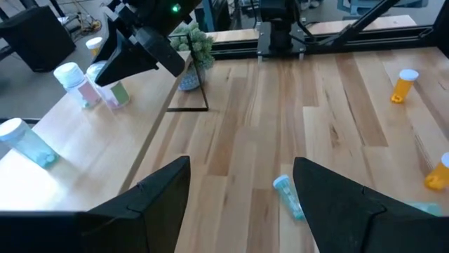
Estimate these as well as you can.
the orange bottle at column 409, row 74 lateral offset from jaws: 31.4 centimetres to the right
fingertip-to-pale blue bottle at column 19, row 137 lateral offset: 23.5 centimetres to the left
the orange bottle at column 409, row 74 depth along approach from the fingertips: 31.2 centimetres
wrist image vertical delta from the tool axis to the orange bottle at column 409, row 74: 0.9 centimetres up
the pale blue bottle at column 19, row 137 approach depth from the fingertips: 12.8 centimetres
